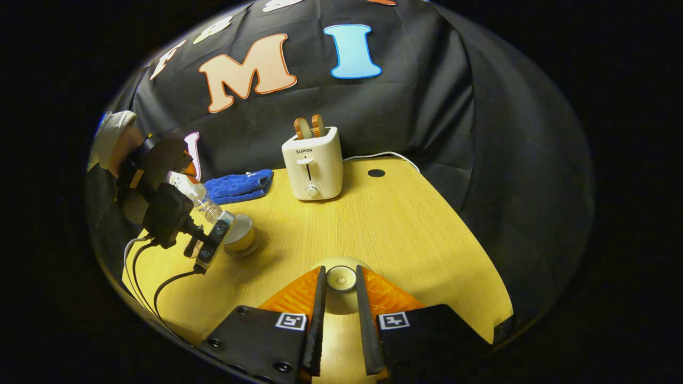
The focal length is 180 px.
### whether the surface at x=335, y=198 is farther from the viewer than the surface at x=289, y=135
Reply YES or NO.
NO.

### If you measured from the camera, would the surface at x=335, y=204 or the surface at x=240, y=124 be closer?
That's the surface at x=335, y=204.

### the depth at the surface at x=305, y=115?
Looks like 20.7 inches.

### depth check: the surface at x=286, y=181 beyond the surface at x=275, y=252? Reply YES or NO.
YES.

### Tell me the distance between the surface at x=286, y=181 and the surface at x=335, y=198.
Approximately 8.5 inches.

